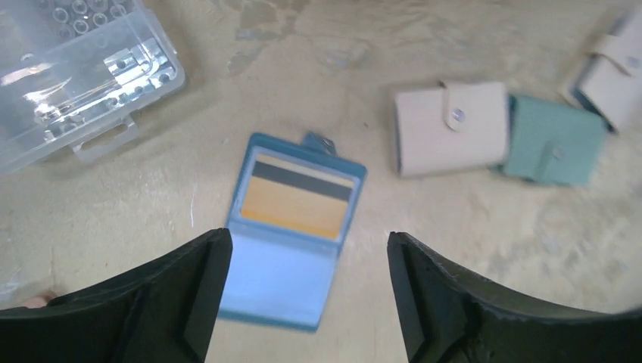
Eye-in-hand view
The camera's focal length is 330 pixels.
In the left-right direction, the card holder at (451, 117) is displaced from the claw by 0.114 metres to the right.
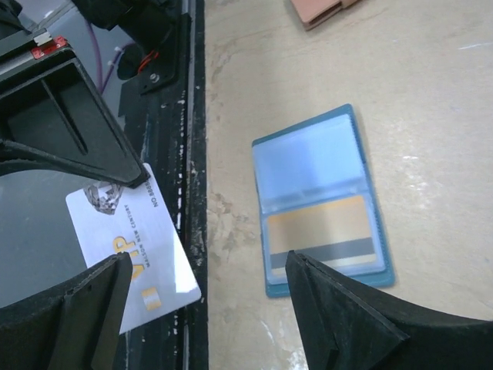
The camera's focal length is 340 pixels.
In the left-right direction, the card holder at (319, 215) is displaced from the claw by 0.094 metres to the right.
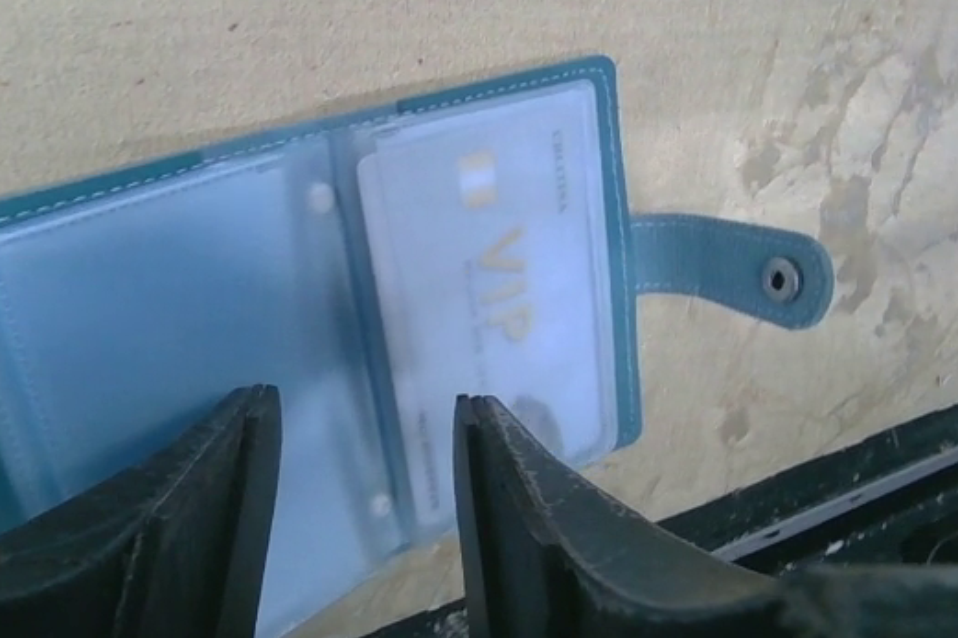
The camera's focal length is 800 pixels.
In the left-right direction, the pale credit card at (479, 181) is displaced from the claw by 0.023 metres to the right.
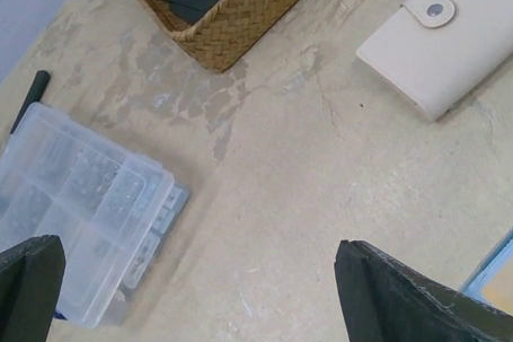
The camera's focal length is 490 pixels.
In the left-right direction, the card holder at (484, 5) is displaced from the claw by 0.173 metres to the right.
